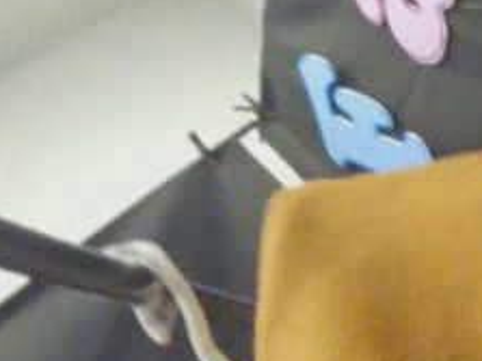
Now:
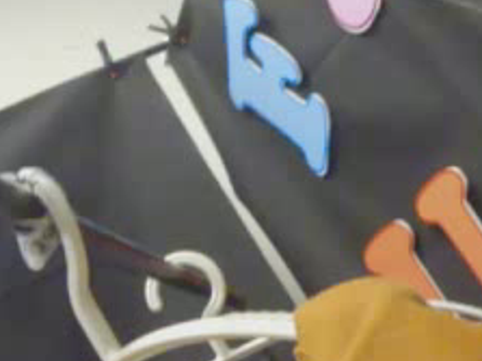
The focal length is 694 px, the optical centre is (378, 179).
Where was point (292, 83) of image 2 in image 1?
[385, 128]
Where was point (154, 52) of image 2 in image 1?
[246, 132]
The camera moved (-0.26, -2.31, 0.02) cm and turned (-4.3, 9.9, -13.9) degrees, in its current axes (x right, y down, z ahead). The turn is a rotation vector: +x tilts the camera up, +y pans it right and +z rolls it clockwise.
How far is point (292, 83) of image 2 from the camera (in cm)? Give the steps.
Match in image 1: (385, 128)
Lens distortion: too large to triangulate
Depth by eye ≈ 113.3 cm
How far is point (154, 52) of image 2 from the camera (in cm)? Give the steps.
Match in image 1: (246, 132)
Lens distortion: too large to triangulate
Depth by eye ≈ 144.9 cm
